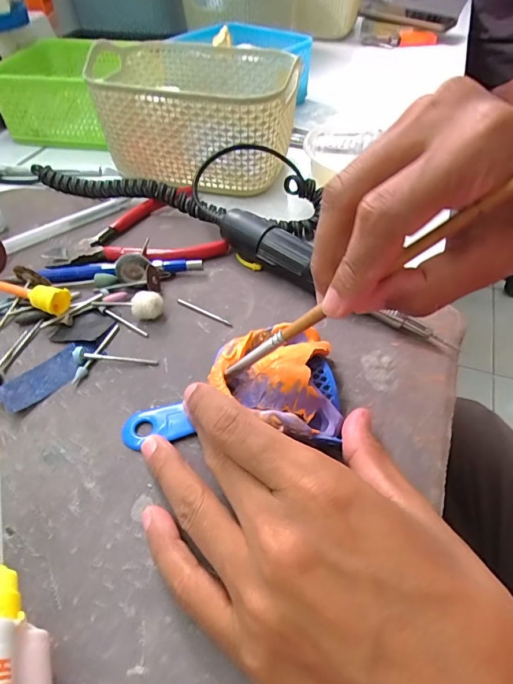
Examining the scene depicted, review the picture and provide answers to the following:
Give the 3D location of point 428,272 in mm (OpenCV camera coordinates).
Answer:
(67, -27, 168)

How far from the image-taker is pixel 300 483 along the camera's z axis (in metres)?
0.141

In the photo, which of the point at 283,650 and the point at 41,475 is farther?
the point at 41,475

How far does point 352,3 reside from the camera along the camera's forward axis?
658 mm

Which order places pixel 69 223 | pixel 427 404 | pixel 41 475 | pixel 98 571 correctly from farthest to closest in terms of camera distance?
pixel 69 223
pixel 427 404
pixel 41 475
pixel 98 571

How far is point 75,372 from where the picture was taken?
0.789 feet

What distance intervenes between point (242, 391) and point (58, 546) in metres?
0.104

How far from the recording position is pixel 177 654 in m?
0.156

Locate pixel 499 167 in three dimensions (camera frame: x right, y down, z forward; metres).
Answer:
(0.079, -0.057, 0.140)

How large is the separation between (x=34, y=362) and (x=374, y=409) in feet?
0.634

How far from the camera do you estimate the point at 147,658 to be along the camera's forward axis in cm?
15.5

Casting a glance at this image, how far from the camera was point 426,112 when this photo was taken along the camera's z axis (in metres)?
0.155

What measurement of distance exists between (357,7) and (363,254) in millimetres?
741

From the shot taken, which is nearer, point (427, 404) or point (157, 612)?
point (157, 612)

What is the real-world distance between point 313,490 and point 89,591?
0.103 m

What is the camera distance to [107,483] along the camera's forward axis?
19.9 cm

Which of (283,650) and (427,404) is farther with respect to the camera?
(427,404)

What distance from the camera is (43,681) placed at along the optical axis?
13.4 centimetres

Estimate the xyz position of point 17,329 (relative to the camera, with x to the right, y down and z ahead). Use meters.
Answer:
(-0.147, -0.008, 0.264)

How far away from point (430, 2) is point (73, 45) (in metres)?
0.934

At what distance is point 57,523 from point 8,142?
1.359ft

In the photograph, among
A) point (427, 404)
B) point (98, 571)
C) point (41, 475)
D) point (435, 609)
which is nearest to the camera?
point (435, 609)

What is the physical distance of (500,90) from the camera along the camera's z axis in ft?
2.955
